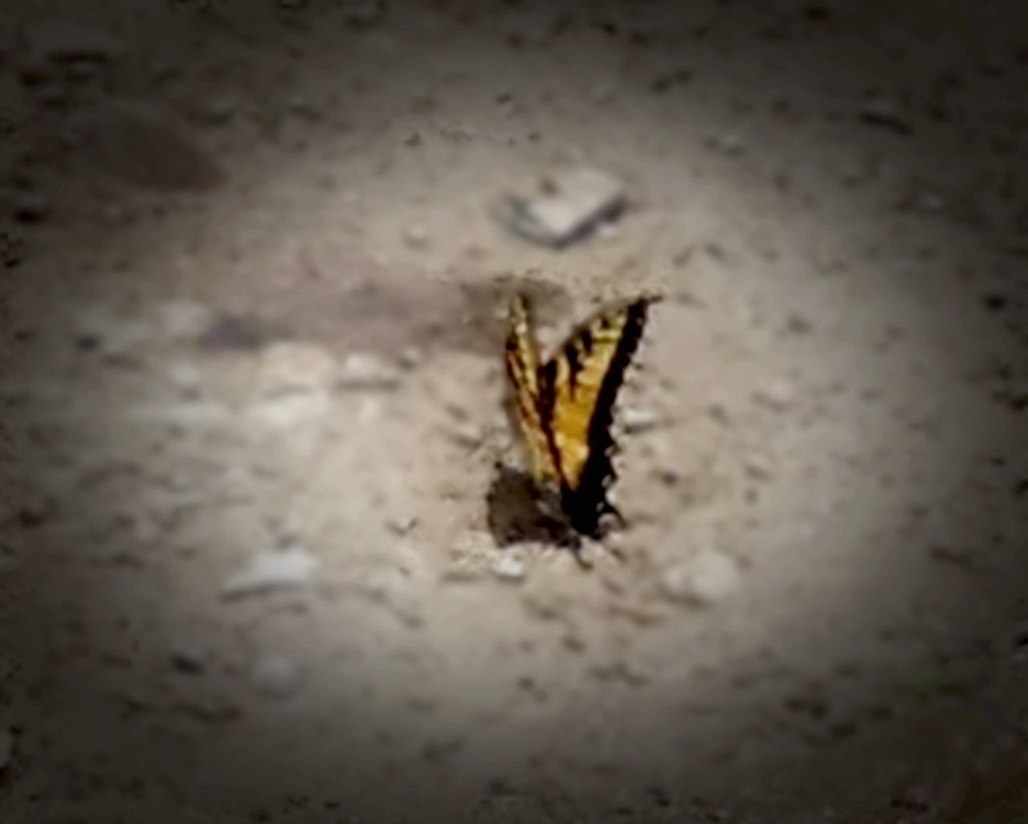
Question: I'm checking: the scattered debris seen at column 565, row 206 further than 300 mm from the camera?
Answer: Yes.

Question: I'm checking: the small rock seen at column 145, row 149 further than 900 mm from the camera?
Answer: No.

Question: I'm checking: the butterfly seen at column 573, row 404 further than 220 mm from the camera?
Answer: Yes.

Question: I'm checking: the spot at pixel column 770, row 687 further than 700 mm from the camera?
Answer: No.

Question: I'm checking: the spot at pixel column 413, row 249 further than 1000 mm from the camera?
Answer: No.

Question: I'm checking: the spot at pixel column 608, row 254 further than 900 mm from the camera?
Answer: No.

